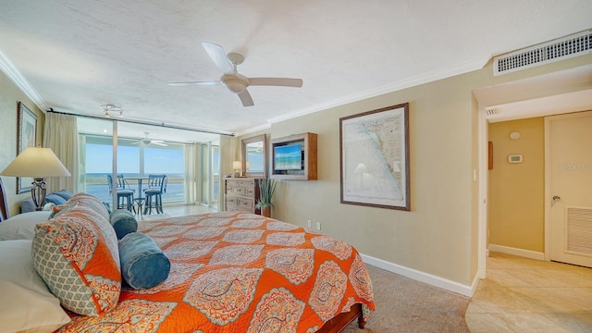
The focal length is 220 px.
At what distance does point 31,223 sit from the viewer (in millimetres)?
1604

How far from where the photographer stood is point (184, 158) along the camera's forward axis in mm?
7945

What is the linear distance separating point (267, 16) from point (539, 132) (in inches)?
164

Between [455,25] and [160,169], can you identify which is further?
[160,169]

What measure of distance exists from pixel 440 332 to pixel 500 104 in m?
2.54

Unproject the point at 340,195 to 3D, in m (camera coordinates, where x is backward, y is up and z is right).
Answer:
(-3.41, -0.45, 0.69)

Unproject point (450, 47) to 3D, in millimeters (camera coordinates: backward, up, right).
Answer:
(-1995, 1068, 1384)

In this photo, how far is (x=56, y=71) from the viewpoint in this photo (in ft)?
8.18

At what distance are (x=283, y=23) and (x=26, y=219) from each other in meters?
2.41

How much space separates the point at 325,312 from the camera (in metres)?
1.45

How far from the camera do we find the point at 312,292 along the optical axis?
1.41 m

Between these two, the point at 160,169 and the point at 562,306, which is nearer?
the point at 562,306

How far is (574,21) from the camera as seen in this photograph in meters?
1.66

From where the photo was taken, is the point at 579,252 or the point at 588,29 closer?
the point at 588,29

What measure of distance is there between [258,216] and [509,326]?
8.10 ft

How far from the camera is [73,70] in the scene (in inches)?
97.3

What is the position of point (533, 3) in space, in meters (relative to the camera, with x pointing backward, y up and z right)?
(-1.48, 1.09, 1.58)

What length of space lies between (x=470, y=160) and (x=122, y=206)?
24.8 ft

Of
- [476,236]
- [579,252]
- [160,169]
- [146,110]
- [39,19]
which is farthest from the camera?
[160,169]

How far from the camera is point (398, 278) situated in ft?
8.68

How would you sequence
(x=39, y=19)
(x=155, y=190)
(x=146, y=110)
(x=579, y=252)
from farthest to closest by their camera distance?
(x=155, y=190) > (x=146, y=110) > (x=579, y=252) > (x=39, y=19)

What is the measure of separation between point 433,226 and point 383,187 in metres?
0.70

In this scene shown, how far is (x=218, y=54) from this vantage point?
1677mm
